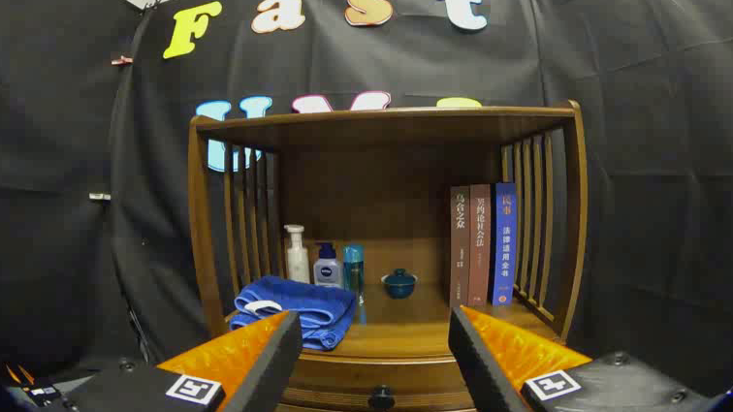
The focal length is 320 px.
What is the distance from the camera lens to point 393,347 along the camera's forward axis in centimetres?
44.8

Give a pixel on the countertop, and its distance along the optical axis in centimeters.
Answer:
(415, 332), 49.4 centimeters

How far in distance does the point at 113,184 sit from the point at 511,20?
2.19 m

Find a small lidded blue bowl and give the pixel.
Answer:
(399, 283)

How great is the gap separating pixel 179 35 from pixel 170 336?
1.89 m

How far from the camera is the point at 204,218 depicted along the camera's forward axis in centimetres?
46.2

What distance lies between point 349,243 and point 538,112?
551 millimetres

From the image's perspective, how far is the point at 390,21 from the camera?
1.28 metres

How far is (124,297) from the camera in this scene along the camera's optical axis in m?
1.20

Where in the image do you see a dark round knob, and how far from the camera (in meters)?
[381, 398], 0.404 meters

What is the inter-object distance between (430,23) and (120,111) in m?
1.69

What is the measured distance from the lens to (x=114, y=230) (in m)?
1.19

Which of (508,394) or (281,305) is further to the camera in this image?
(281,305)

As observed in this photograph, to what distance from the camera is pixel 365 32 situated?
129.2 centimetres

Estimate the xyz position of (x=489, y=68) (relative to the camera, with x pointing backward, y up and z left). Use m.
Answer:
(-1.212, 0.693, -0.546)

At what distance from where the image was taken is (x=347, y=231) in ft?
2.56

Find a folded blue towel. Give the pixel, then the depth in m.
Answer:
(297, 301), 0.515 m

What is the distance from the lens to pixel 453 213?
584 mm

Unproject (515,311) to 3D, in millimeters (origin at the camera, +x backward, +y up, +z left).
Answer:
(-518, -232, -274)

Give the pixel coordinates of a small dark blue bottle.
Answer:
[328,267]

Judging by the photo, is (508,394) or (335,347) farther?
(335,347)

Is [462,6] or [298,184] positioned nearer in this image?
[298,184]
